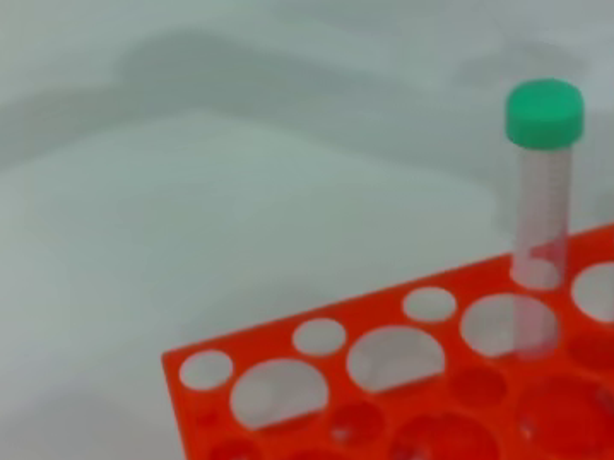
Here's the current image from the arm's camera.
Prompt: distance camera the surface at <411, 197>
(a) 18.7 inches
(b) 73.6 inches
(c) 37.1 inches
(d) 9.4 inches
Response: a

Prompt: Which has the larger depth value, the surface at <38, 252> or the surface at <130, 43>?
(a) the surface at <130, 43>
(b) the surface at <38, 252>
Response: a

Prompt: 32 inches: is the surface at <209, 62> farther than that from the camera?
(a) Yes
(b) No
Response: b

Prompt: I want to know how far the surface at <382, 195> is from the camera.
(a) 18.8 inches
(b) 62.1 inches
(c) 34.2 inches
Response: a

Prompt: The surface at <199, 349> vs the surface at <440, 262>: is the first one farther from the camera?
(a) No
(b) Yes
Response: a

